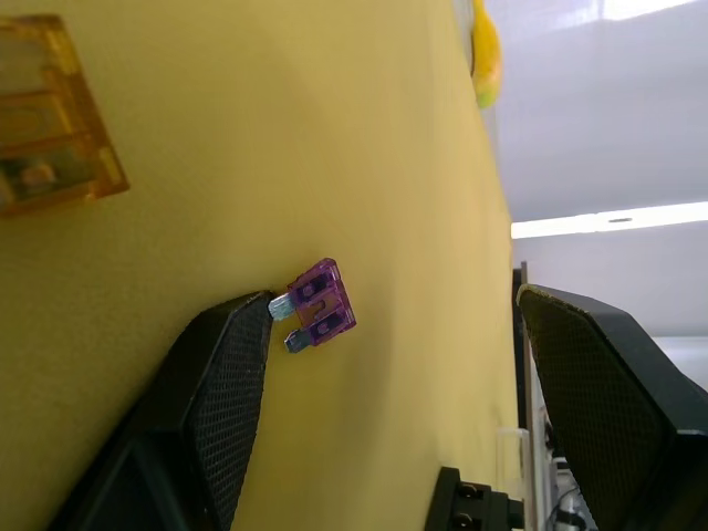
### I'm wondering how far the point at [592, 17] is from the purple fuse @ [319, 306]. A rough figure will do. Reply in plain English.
The straight-line distance between the purple fuse @ [319, 306] and the point at [592, 17] is 94 cm.

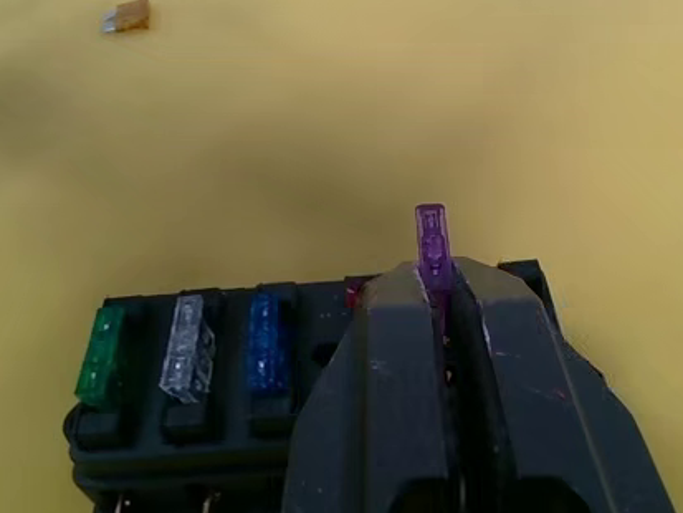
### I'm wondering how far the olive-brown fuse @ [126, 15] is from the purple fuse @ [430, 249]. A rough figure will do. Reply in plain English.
The straight-line distance between the purple fuse @ [430, 249] and the olive-brown fuse @ [126, 15] is 22 cm.

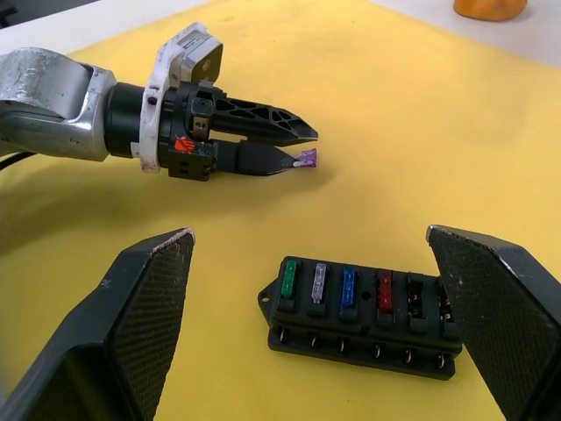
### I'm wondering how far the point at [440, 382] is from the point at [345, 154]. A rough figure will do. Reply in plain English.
The straight-line distance between the point at [345, 154] and the point at [440, 382] is 17 cm.

